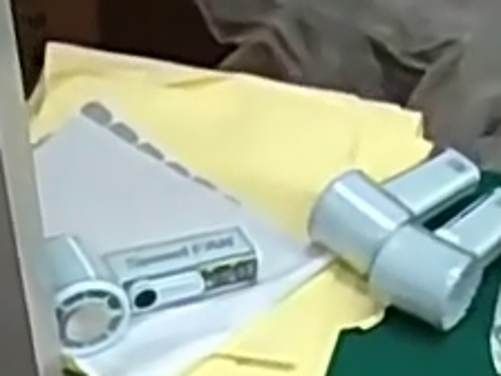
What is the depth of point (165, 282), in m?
0.80
